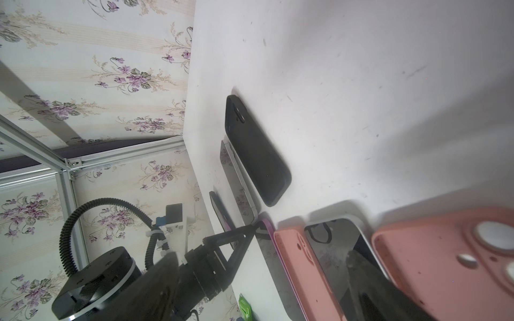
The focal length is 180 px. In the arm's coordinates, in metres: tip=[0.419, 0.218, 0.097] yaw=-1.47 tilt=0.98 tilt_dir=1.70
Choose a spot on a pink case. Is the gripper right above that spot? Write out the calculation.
Pink case: pixel (418, 248)
Going straight down, the gripper lands at: (358, 197)
Offset right in the picture: about 0.041 m
Offset up in the picture: about -0.007 m
Picture right, in the arm's axes = (cos(yaw), sin(yaw)) = (cos(-1.47), sin(-1.47)) = (0.101, -0.995)
Picture up, in the arm's axes = (-sin(yaw), cos(yaw)) = (0.995, 0.101)
Move = offset right * picture right + offset up * picture up = 0.041 * (0.101, -0.995) + (-0.007) * (0.995, 0.101) = (-0.003, -0.042) m
Goal = tip + move = (0.419, 0.218) + (-0.003, -0.042) = (0.416, 0.176) m
Length of the move = sqrt((-0.003)^2 + (-0.042)^2) = 0.042 m
Lined up (within 0.02 m)? 0.042 >= 0.02, so no
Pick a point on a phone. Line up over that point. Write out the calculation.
Phone: pixel (266, 168)
Going straight down, the gripper lands at: (358, 197)
Offset right in the picture: about -0.114 m
Offset up in the picture: about -0.031 m (measured parallel to the ground, though from here the point appears above the landing spot)
Picture right, in the arm's axes = (cos(yaw), sin(yaw)) = (cos(-1.47), sin(-1.47)) = (0.101, -0.995)
Picture up, in the arm's axes = (-sin(yaw), cos(yaw)) = (0.995, 0.101)
Move = offset right * picture right + offset up * picture up = -0.114 * (0.101, -0.995) + (-0.031) * (0.995, 0.101) = (-0.042, 0.110) m
Goal = tip + move = (0.419, 0.218) + (-0.042, 0.110) = (0.377, 0.328) m
Length of the move = sqrt((-0.042)^2 + 0.110^2) = 0.118 m
Lined up already (within 0.02 m)? 0.118 >= 0.02, so no
